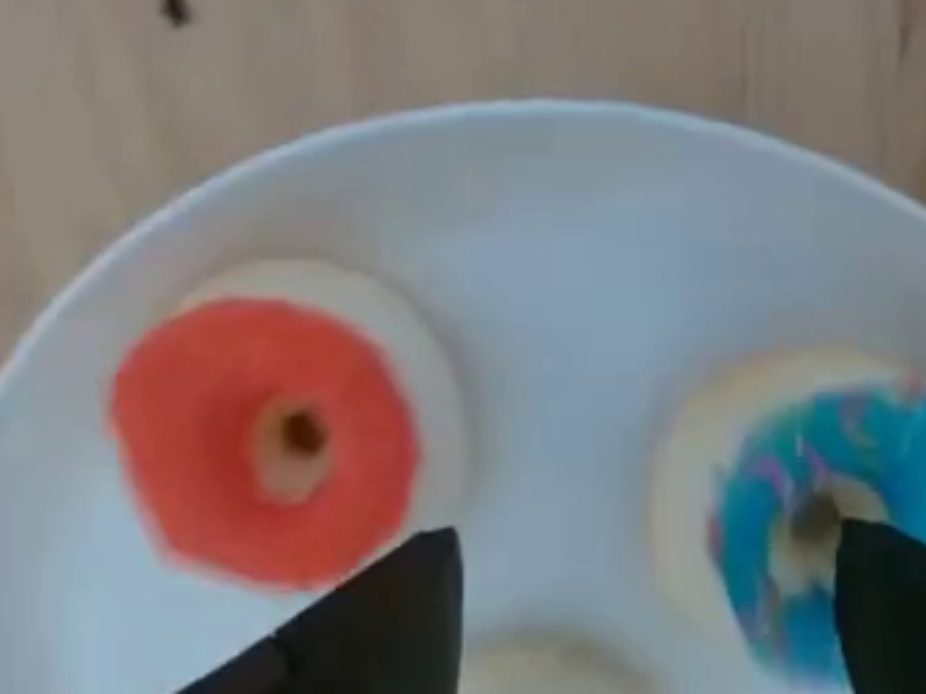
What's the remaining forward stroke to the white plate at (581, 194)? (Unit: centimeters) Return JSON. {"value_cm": 3.8}
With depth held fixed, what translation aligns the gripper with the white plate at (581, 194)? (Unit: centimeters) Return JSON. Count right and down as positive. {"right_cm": -0.7, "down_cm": -3.8}
